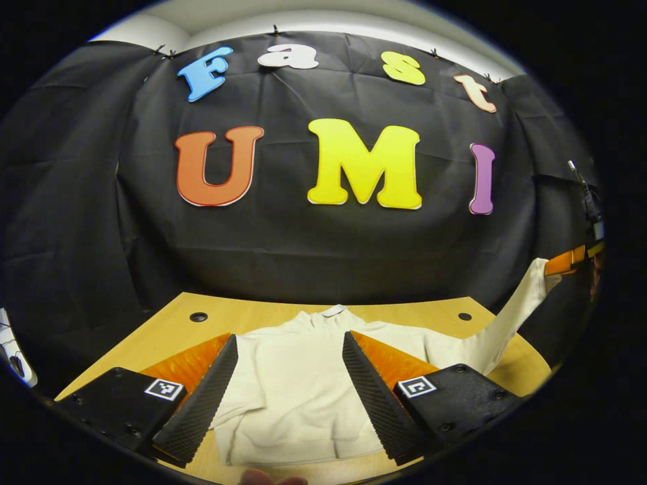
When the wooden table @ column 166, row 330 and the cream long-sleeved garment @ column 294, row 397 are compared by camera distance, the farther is the wooden table.
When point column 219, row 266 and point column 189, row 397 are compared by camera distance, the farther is point column 219, row 266.
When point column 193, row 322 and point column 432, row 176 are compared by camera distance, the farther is point column 432, row 176.
